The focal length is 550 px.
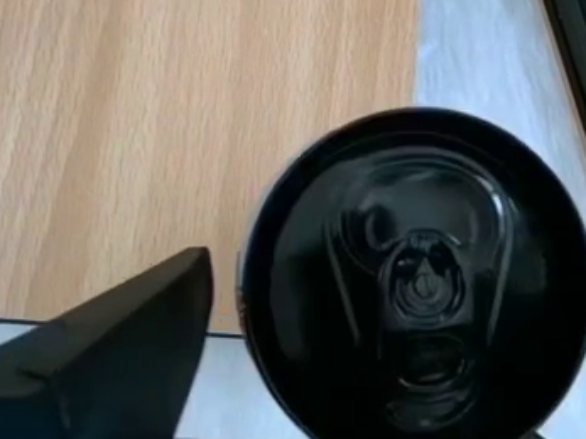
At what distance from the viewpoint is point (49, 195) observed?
22.9 centimetres

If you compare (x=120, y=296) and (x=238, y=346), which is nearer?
(x=120, y=296)

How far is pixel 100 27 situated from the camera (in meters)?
0.235

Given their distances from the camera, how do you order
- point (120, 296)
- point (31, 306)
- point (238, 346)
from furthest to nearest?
point (238, 346) → point (31, 306) → point (120, 296)

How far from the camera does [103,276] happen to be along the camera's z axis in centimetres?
22.8

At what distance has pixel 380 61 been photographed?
0.241m

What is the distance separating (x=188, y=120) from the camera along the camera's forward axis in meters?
0.234

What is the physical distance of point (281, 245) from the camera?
0.097 metres

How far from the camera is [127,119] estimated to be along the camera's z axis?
23.3 centimetres

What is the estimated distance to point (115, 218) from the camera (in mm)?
230

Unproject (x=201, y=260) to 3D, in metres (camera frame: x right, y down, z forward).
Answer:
(-0.016, 0.008, 0.105)

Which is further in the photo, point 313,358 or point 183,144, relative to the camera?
point 183,144

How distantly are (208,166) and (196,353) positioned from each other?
14.1cm

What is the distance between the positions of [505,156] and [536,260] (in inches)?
0.78

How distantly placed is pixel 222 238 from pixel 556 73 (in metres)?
0.211

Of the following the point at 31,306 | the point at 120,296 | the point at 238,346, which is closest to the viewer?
the point at 120,296

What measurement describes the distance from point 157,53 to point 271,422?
0.588 ft

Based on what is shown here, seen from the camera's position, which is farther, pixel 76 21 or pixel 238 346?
pixel 238 346

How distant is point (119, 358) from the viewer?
3.00 inches

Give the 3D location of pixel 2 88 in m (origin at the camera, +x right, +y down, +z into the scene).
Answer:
(-0.116, -0.053, 0.231)

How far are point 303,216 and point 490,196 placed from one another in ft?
0.110

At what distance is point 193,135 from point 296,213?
0.481 ft

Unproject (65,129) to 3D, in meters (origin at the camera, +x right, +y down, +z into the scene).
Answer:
(-0.092, -0.037, 0.231)
